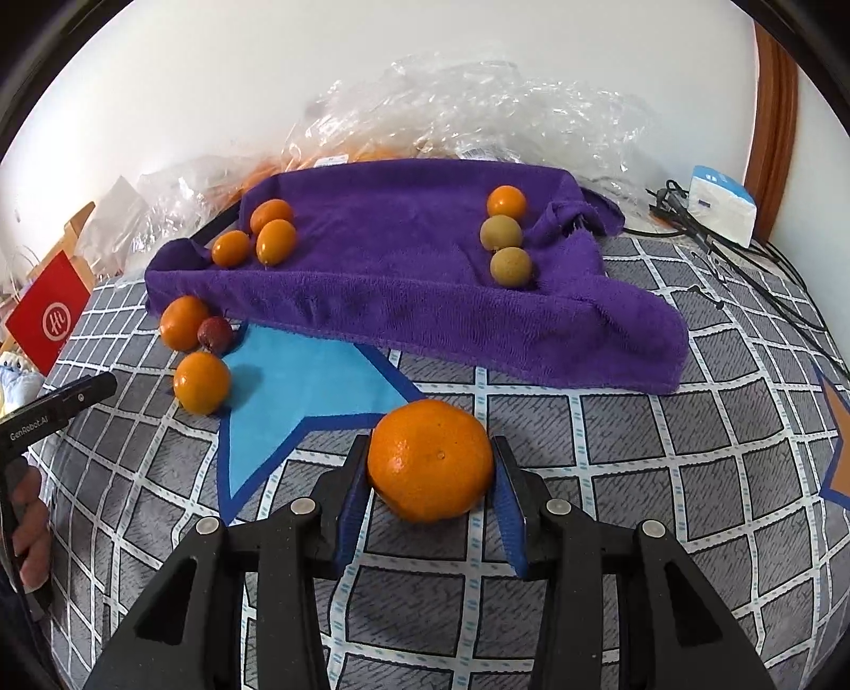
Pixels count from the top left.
Q1. What's the actual width across the orange at (x=429, y=463)?
1) 16.2 centimeters
2) 1.9 centimeters
3) 7.9 centimeters
4) 3.9 centimeters
A1. 4

Q2. How far back from the lens is the orange at (x=429, y=463)?
1) 5.7 centimeters
2) 9.1 centimeters
3) 14.6 centimeters
4) 23.2 centimeters
A2. 2

Q3. Range to the brownish fruit at (x=511, y=267)?
1) 4.3 centimeters
2) 8.6 centimeters
3) 33.7 centimeters
4) 17.0 centimeters
A3. 4

Q4. Compute the depth of the purple towel in camera coordinates.
1) 20.6 centimeters
2) 42.6 centimeters
A4. 1

